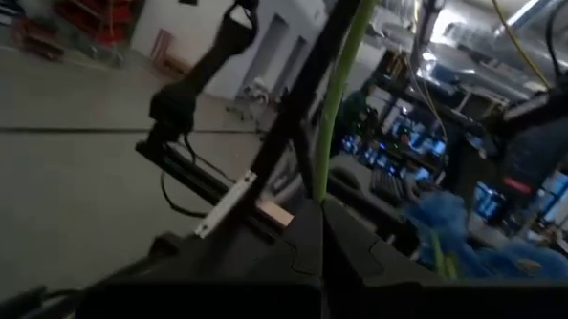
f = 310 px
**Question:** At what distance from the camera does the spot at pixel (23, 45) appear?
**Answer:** Around 3.31m.

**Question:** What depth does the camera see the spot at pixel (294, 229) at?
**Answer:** Close to 0.08m.

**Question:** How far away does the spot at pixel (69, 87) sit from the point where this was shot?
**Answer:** The depth is 3.00m.

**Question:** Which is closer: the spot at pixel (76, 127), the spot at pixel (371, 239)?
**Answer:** The spot at pixel (371, 239) is nearer the lens.

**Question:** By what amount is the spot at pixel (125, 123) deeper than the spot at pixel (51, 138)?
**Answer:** by 0.78m

